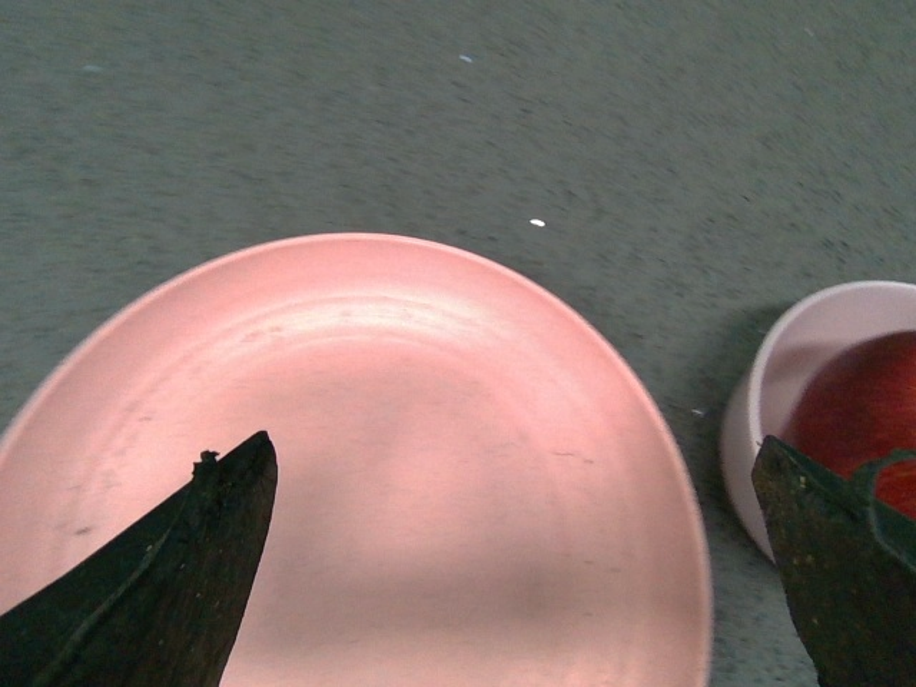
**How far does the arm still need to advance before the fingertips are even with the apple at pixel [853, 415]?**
Looks like 60mm.

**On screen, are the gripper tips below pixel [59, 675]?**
No.

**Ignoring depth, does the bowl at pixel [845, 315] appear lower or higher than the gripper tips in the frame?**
In the frame, the bowl at pixel [845, 315] appears higher than the gripper tips.

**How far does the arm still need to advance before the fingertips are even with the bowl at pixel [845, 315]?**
Looks like 115mm.

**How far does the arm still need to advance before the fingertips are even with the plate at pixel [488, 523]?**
Looks like 64mm.

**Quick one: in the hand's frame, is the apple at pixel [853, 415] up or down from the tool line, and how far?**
Shift 36mm down.

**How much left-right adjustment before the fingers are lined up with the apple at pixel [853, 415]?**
Around 110mm to the right.

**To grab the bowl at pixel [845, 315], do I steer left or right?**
That's right.

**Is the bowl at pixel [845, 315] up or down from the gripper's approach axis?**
The gripper should go down.

